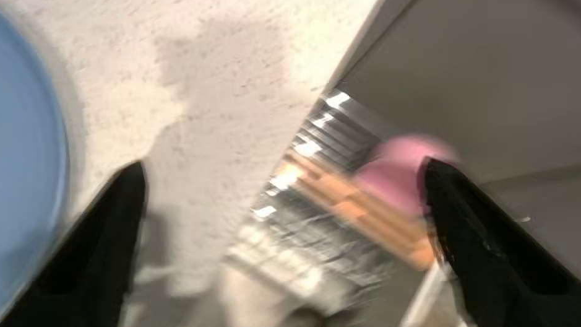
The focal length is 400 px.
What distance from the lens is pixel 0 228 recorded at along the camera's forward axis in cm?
18.4

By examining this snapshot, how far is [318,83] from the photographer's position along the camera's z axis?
0.244m

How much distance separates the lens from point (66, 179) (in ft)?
0.636

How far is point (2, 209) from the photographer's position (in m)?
0.187

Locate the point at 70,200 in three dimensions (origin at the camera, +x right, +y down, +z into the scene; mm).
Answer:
(-117, 19, 201)

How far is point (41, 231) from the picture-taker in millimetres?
185

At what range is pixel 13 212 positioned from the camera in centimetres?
18.7

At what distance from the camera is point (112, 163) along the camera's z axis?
0.688ft

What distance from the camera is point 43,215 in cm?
18.7

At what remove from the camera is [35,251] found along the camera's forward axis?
18.2 cm
